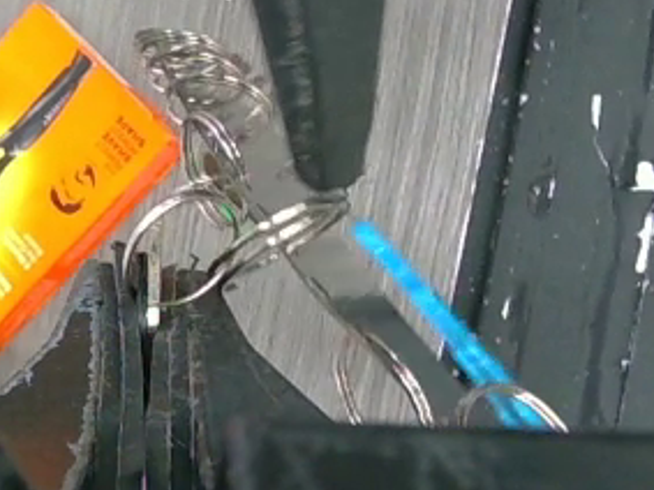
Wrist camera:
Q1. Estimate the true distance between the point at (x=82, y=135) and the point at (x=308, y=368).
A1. Just about 0.15 m.

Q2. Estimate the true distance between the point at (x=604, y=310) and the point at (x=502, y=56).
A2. Just about 0.12 m.

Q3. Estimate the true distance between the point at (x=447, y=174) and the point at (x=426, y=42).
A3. Just about 0.06 m.

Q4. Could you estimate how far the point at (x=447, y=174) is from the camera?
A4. Approximately 0.41 m.

